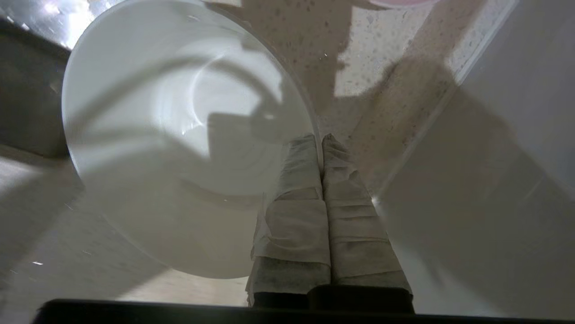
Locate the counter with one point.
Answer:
[377,67]

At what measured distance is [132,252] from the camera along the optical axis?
0.717 feet
